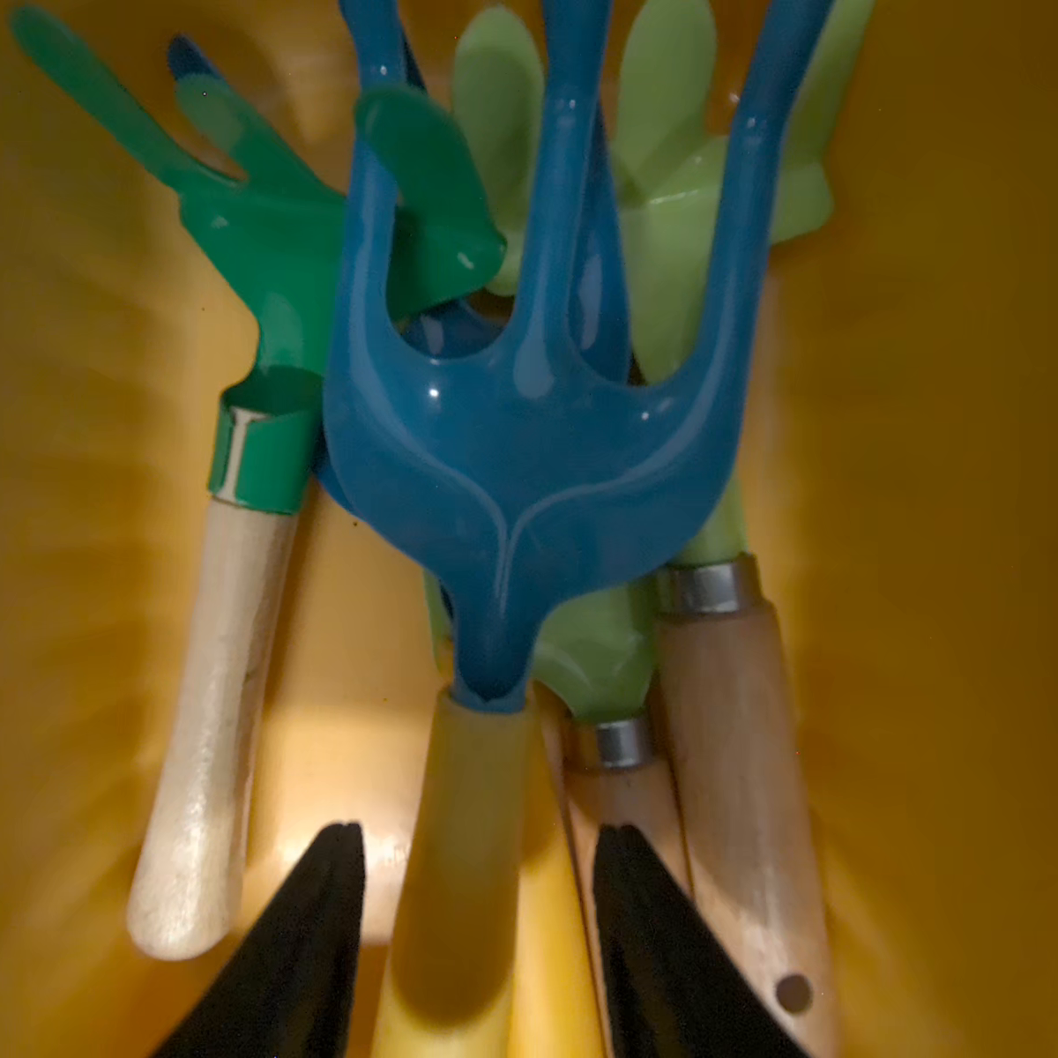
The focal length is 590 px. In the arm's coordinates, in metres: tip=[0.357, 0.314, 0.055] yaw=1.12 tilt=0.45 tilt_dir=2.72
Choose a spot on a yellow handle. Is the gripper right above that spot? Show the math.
Yellow handle: at (443, 1011)
Going straight down, the gripper lands at: (491, 859)
Offset right in the image ≈ -0.005 m
Offset up in the image ≈ -0.009 m
Image right, in the arm's axes = (cos(yaw), sin(yaw)) = (cos(1.12), sin(1.12)) = (0.436, 0.900)
Image up, in the arm's axes = (-sin(yaw), cos(yaw)) = (-0.900, 0.436)
Move = offset right * image right + offset up * image up = -0.005 * (0.436, 0.900) + (-0.009) * (-0.900, 0.436) = (0.006, -0.008) m
Goal = tip + move = (0.357, 0.314) + (0.006, -0.008) = (0.363, 0.306) m
Distance to move = sqrt(0.006^2 + (-0.008)^2) = 0.010 m
Lined up (within 0.02 m)? 0.010 < 0.02, so yes
